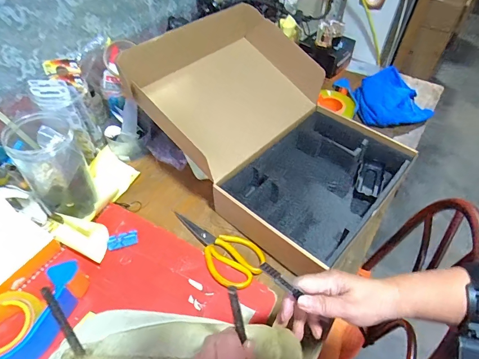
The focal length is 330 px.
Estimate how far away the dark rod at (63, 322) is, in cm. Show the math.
Opposite edges: (43, 287), (82, 357)
Physical size across the line of sight ≈ 7.7 cm
Size in pixels = sqrt((82 - 43)^2 + (357 - 287)^2) = 80 px
Distance from the camera = focal length * physical size / size in pixels = 330 * 7.7 / 80 = 31.8 cm
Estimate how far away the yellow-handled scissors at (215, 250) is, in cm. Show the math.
Opposite edges: (183, 225), (265, 256)
Physical size across the line of sight ≈ 16.3 cm
Size in pixels = sqrt((265 - 183)^2 + (256 - 225)^2) = 88 px
Distance from the camera = focal length * physical size / size in pixels = 330 * 16.3 / 88 = 61.1 cm
